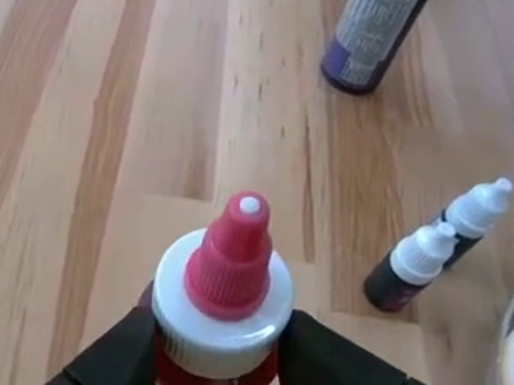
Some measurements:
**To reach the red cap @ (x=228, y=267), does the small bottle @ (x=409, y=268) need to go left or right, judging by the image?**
left

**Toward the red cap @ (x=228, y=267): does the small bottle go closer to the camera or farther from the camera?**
closer

